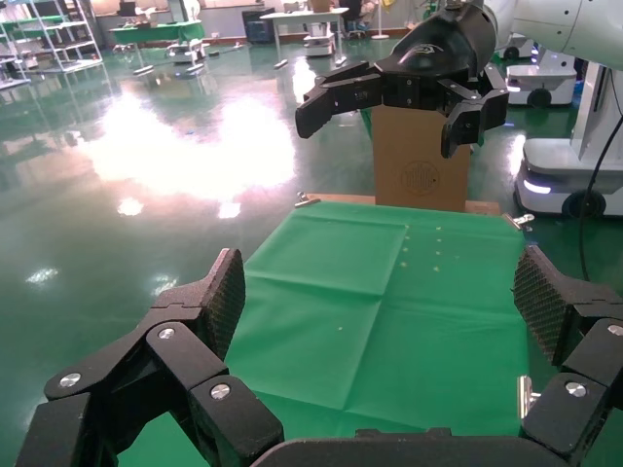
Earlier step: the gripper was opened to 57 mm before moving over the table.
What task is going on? No clear task; the gripper is open and empty
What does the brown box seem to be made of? It seems to be made of cardboard.
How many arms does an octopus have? Eight arms
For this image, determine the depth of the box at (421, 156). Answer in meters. 1.64 m
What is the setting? It is a large indoor workspace with a shiny green floor and several robots.
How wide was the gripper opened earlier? 57 mm
